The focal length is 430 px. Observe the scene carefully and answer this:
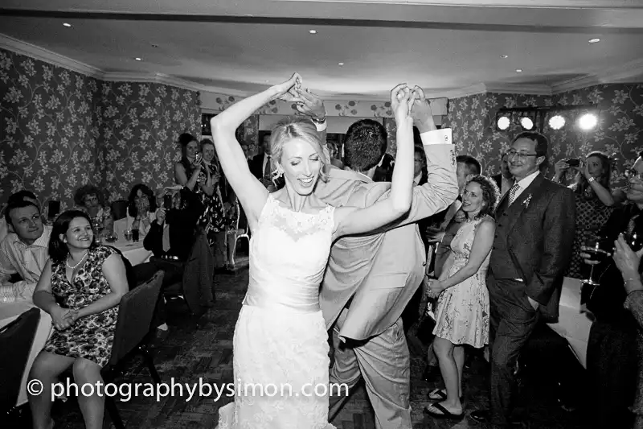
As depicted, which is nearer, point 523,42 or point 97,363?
point 97,363

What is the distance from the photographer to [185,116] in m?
8.17

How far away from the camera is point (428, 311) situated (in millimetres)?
2959

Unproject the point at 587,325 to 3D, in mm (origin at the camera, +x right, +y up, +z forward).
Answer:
(1604, -668, 2617)

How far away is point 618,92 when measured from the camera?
21.2ft

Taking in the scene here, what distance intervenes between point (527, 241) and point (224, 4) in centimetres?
282

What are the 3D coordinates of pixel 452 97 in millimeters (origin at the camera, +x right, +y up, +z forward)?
(2649, 2364, 8820)

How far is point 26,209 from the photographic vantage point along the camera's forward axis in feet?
9.53

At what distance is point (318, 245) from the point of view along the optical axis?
1.42m

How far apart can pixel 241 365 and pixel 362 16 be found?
10.4 feet

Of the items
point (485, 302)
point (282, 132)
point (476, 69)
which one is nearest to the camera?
point (282, 132)

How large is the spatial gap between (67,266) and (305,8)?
257 cm

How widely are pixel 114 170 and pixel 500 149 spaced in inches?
271

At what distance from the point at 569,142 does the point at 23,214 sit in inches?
302

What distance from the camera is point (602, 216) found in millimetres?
4430

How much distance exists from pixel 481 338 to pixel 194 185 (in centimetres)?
353

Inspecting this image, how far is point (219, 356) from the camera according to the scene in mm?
3445

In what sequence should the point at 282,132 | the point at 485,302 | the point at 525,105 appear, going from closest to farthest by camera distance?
the point at 282,132 → the point at 485,302 → the point at 525,105

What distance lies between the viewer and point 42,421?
2160mm

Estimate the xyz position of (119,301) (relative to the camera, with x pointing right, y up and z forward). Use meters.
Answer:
(-1.11, -0.48, 2.39)

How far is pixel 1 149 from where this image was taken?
5109mm

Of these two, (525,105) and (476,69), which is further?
(525,105)

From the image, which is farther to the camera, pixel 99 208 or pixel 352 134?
pixel 99 208
